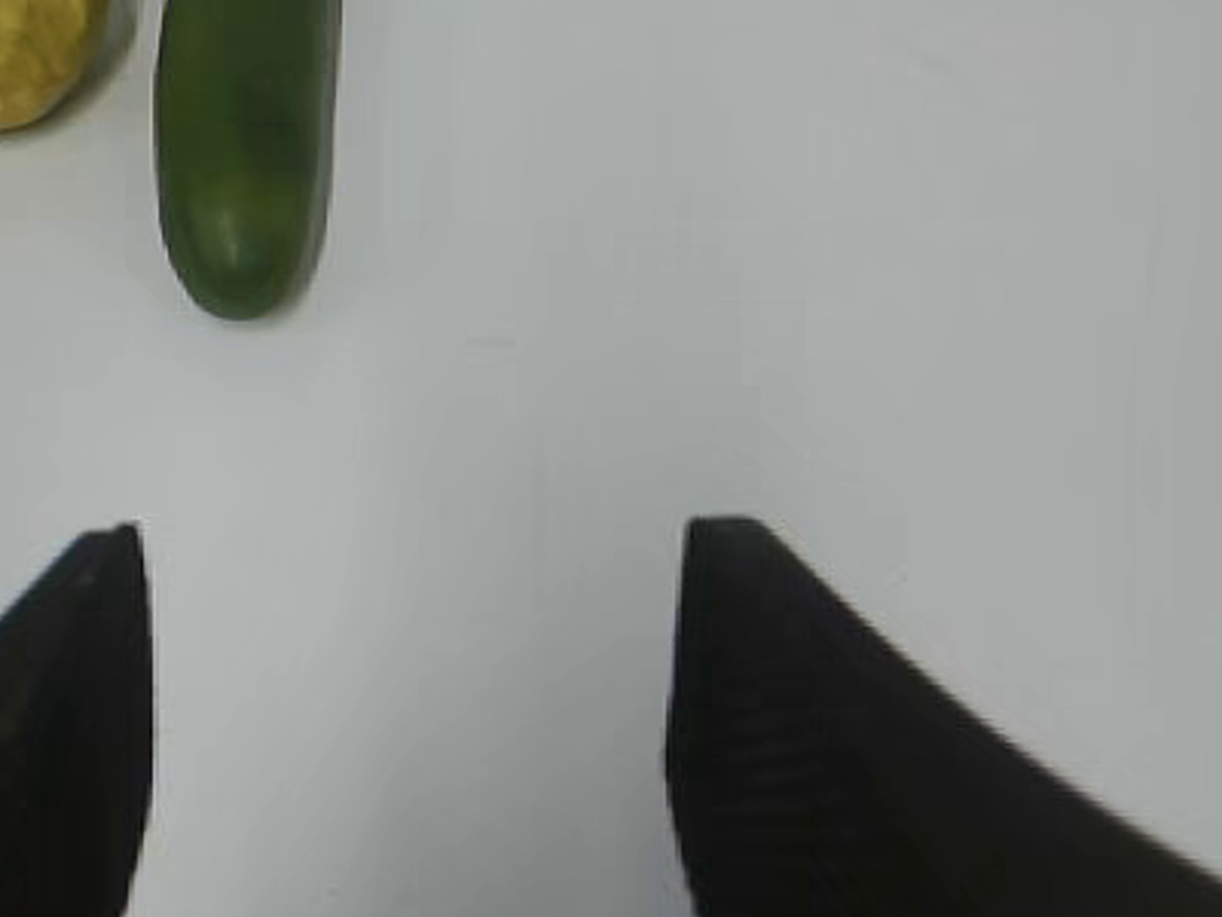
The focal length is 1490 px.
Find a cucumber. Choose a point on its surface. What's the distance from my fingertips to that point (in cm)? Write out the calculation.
Where the fingertips would meet: pixel (411, 625), depth ≈ 12.1 cm
Cucumber: pixel (245, 77), depth ≈ 38.3 cm
Ahead = object depth - fingertip depth = 38.3 - 12.1 = 26.2 cm
Right of the fingertips ≈ -4.5 cm
Down from the fingertips ≈ -8.5 cm
Straight-line distance = √(ahead² + right² + down²) = √(26.2² + (-4.5)² + (-8.5)²) = 27.9 cm
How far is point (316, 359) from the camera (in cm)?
38.3
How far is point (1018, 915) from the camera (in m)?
0.069
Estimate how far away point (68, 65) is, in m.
0.404
